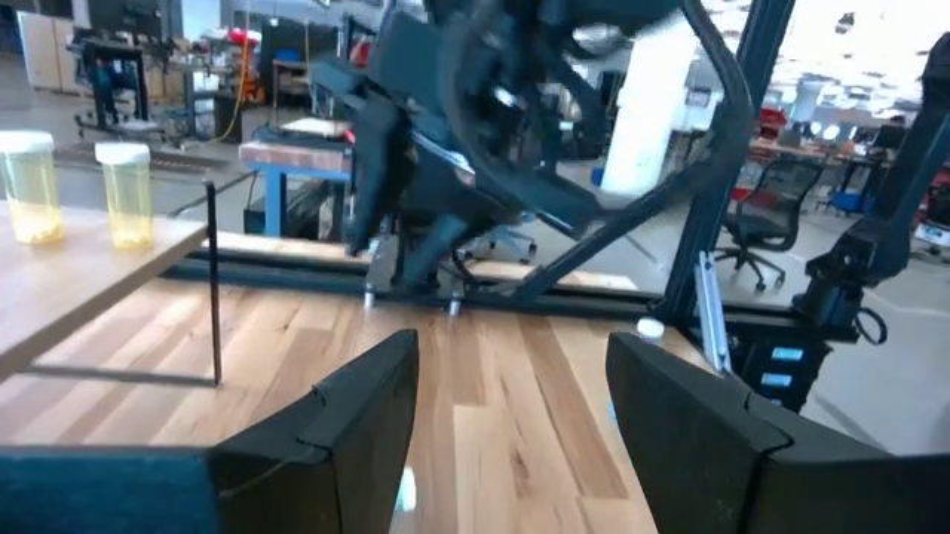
[request] lateral offset of the yellow bottle at 27,171 from the gripper fingers, in centimetres? Roughly is fine. Answer in JSON. Use signs: + is right.
[reply] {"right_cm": -27}
[request] In the gripper's camera frame: up or down to point at the yellow bottle at 27,171? Answer in JSON.
[reply] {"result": "up"}
[request] The yellow bottle at 27,171 — depth, in centimetres? Roughly is fine. Answer in JSON.
[reply] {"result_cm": 28}
